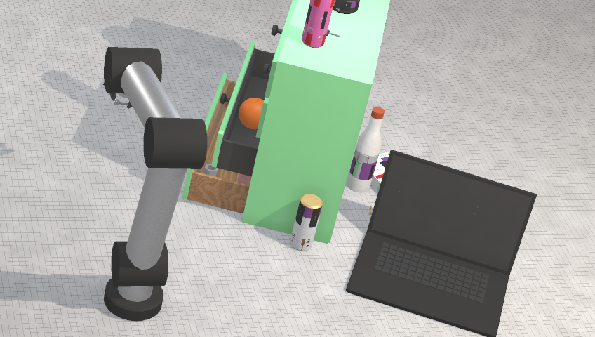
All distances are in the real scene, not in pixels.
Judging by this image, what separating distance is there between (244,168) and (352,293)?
1.272 feet

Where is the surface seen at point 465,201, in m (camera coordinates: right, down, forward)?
(0.396, 0.079, 3.566)

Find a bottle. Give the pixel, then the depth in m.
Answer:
[366, 154], 3.720 m

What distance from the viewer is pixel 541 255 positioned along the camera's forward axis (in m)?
3.725

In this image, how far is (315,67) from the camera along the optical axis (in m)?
3.347

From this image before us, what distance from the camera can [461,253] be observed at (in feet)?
11.862

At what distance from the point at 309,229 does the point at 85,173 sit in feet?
1.852

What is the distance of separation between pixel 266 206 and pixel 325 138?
0.244 meters

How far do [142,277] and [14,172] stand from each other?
0.566 metres

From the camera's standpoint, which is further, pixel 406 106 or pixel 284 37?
pixel 406 106

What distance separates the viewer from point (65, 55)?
13.230 ft

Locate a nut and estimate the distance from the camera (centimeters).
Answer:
[210,170], 368.6 centimeters

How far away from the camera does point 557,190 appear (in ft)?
13.036

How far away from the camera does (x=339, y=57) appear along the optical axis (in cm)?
340.5

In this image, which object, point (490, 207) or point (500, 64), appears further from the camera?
point (500, 64)

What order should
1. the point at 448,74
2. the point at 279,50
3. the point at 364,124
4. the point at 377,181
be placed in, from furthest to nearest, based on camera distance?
the point at 448,74, the point at 364,124, the point at 377,181, the point at 279,50

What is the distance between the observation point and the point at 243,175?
3627 millimetres

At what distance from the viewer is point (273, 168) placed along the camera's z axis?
3.495 meters

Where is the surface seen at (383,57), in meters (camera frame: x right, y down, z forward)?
(0.248, -0.320, 4.359)
